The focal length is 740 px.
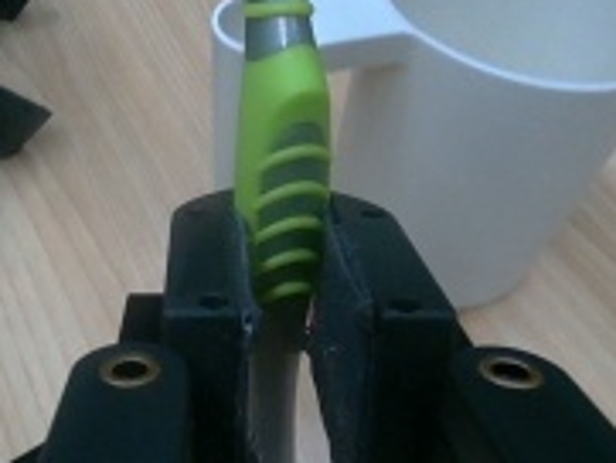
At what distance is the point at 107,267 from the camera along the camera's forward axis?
0.237 m

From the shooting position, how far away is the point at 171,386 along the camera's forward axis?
70mm

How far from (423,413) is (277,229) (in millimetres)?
29

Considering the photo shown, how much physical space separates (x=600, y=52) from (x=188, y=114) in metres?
0.147

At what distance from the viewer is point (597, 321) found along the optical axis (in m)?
0.251

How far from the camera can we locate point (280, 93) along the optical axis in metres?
0.090

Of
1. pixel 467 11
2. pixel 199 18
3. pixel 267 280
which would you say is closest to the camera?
pixel 267 280

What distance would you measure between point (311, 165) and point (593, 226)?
206 millimetres

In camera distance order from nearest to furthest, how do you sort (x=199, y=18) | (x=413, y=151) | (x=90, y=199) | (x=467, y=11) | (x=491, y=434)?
(x=491, y=434), (x=413, y=151), (x=467, y=11), (x=90, y=199), (x=199, y=18)

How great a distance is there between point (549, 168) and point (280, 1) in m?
0.116

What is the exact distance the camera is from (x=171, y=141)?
278 mm

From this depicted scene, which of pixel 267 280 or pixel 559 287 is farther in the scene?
pixel 559 287

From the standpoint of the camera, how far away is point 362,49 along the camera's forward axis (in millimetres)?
169

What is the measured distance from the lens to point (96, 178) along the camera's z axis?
0.851ft

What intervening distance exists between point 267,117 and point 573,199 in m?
0.140

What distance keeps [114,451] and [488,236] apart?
0.539 ft

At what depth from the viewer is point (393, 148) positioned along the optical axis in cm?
19.5

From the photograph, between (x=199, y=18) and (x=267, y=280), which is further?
(x=199, y=18)

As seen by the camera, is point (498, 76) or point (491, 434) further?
point (498, 76)

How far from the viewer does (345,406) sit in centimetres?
8.4

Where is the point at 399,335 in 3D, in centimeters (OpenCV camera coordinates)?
(0.9, 1.0, 7.7)

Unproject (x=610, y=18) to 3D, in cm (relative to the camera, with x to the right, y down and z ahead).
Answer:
(8.1, -5.8, 21.3)

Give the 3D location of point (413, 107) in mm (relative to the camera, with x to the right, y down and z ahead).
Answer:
(24, -30, 182)
